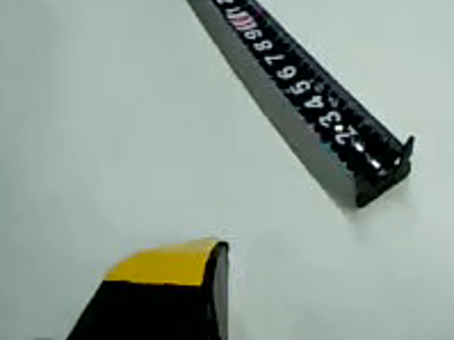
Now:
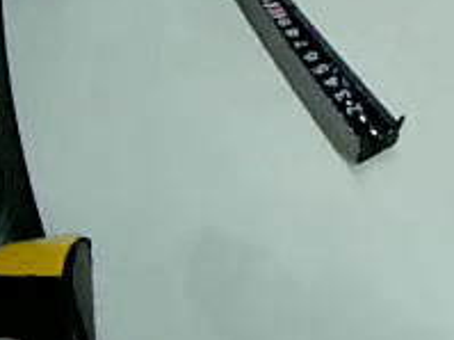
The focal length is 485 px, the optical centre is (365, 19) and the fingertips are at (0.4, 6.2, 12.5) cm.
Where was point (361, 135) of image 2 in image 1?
[357, 171]
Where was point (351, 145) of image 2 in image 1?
[346, 185]
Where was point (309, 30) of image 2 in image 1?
[284, 41]
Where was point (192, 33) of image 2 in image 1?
[149, 60]
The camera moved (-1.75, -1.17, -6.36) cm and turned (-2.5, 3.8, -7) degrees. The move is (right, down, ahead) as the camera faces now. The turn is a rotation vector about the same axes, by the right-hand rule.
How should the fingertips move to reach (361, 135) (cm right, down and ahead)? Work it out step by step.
In image 1: (357, 171)
Lens distortion: small
Without the rotation = (357, 171) rotated by (2.5, -3.8, 7) degrees = (308, 145)
Disparity in x = 308 − 361 = -53 px
Pixels from centre = 308 − 365 = -57 px
Depth = (focal length × move right − pixels from centre × move ahead) ÷ disparity = (485 × (-1.75) − (-57) × (-6.36)) ÷ (-53) = (-848.75 − 362.52) ÷ (-53) = -1211.27 ÷ (-53) = 22.9 cm
Right of the camera = (x − centre x) × depth ÷ focal length = (361 − 365) × 22.9 ÷ 485 = -0.2 cm
Down from the camera = (y − centre y) × depth ÷ focal length = (135 − 19) × 22.9 ÷ 485 = 5.5 cm
From the fingertips = (right, down, depth) − fingertips = (-0.2, 5.5, 22.9) − (0.4, 6.2, 12.5) = (-0.6, -0.7, 10.4) cm
Between the fingers? no
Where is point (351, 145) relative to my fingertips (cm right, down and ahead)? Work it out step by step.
In image 1: (346, 185)
Lens distortion: small
Without the rotation = (346, 185) rotated by (2.5, -3.8, 7) degrees = (296, 157)
Disparity in x = 296 − 351 = -55 px
Pixels from centre = 296 − 365 = -69 px
Depth = (focal length × move right − pixels from centre × move ahead) ÷ disparity = (485 × (-1.75) − (-69) × (-6.36)) ÷ (-55) = (-848.75 − 438.84) ÷ (-55) = -1287.59 ÷ (-55) = 23.4 cm
Right of the camera = (x − centre x) × depth ÷ focal length = (351 − 365) × 23.4 ÷ 485 = -0.7 cm
Down from the camera = (y − centre y) × depth ÷ focal length = (145 − 19) × 23.4 ÷ 485 = 6.1 cm
From the fingertips = (right, down, depth) − fingertips = (-0.7, 6.1, 23.4) − (0.4, 6.2, 12.5) = (-1.1, -0.1, 10.9) cm
Between the fingers? no
